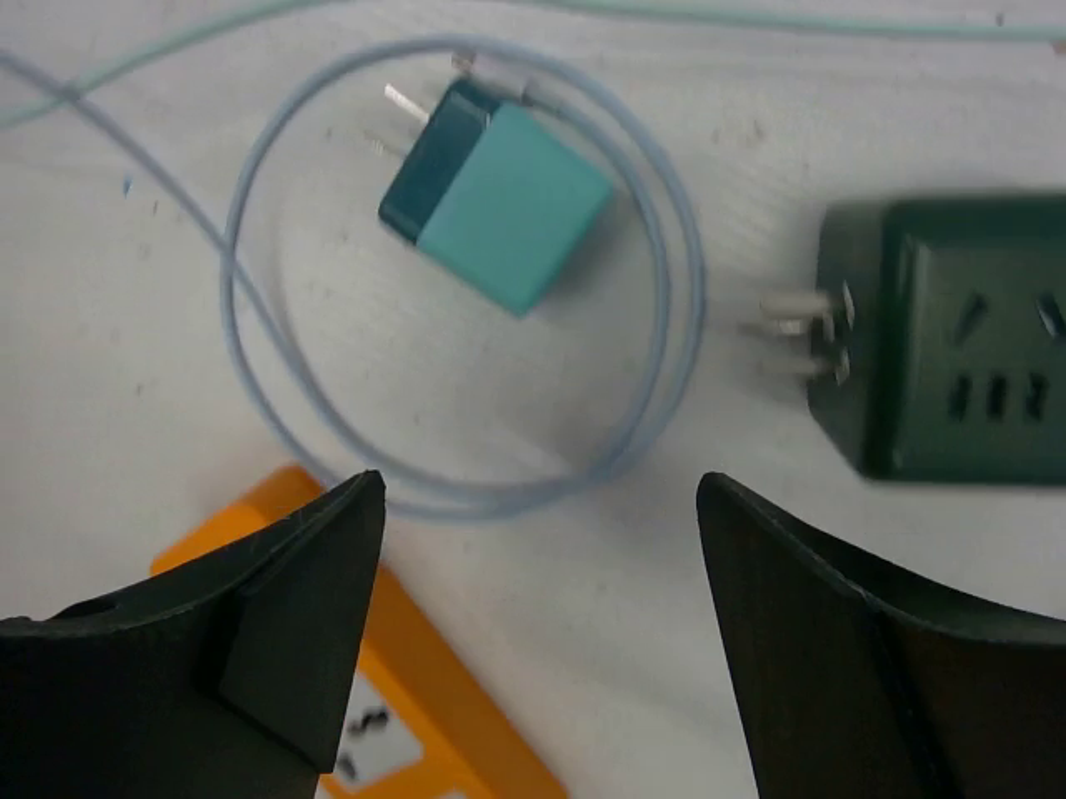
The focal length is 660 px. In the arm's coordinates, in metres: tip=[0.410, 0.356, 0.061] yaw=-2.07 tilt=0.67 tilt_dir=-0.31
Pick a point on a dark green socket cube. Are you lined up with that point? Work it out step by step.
Dark green socket cube: pixel (950, 392)
Spot straight below the gripper: (565, 437)
Offset right in the picture: about 0.079 m
Offset up in the picture: about 0.027 m
Picture right, in the arm's axes = (cos(yaw), sin(yaw)) = (cos(-2.07), sin(-2.07)) = (-0.479, -0.878)
Picture up, in the arm's axes = (-sin(yaw), cos(yaw)) = (0.878, -0.479)
Move = offset right * picture right + offset up * picture up = 0.079 * (-0.479, -0.878) + 0.027 * (0.878, -0.479) = (-0.014, -0.082) m
Target = tip + move = (0.410, 0.356) + (-0.014, -0.082) = (0.396, 0.274) m
Length of the move = sqrt((-0.014)^2 + (-0.082)^2) = 0.083 m
Lined up (within 0.02 m)? 0.083 >= 0.02, so no
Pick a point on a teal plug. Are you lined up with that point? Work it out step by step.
Teal plug: pixel (490, 195)
Spot straight below the gripper: (565, 437)
Offset right in the picture: about -0.014 m
Offset up in the picture: about 0.065 m
Picture right, in the arm's axes = (cos(yaw), sin(yaw)) = (cos(-2.07), sin(-2.07)) = (-0.479, -0.878)
Picture up, in the arm's axes = (-sin(yaw), cos(yaw)) = (0.878, -0.479)
Move = offset right * picture right + offset up * picture up = -0.014 * (-0.479, -0.878) + 0.065 * (0.878, -0.479) = (0.064, -0.019) m
Target = tip + move = (0.410, 0.356) + (0.064, -0.019) = (0.474, 0.337) m
Length of the move = sqrt(0.064^2 + (-0.019)^2) = 0.067 m
Lined up (within 0.02 m)? 0.067 >= 0.02, so no
